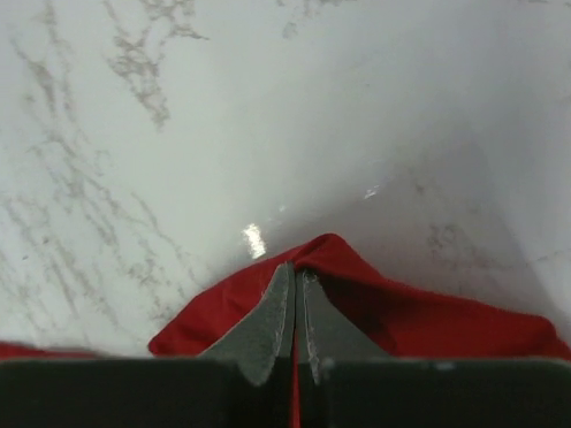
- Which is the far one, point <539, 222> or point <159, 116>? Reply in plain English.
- Between point <539, 222> and point <159, 116>, the greater distance from the camera belongs to point <159, 116>.
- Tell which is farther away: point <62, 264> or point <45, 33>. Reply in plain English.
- Given point <62, 264> and point <45, 33>, the farther one from the lens is point <62, 264>.
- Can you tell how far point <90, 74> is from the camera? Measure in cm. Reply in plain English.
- Point <90, 74> lies at roughly 25.1 cm from the camera.
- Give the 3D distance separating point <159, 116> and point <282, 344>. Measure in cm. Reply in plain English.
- The distance of point <159, 116> from point <282, 344> is about 17.9 cm.
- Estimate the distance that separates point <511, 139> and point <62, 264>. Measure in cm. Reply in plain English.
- Straight-line distance, point <511, 139> to point <62, 264>: 29.5 cm.
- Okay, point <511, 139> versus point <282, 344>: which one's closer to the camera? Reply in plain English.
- Of point <511, 139> and point <282, 344>, the one in front from the camera's view is point <282, 344>.
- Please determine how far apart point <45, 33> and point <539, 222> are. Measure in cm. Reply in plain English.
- distance from point <45, 33> to point <539, 222> is roughly 27.2 cm
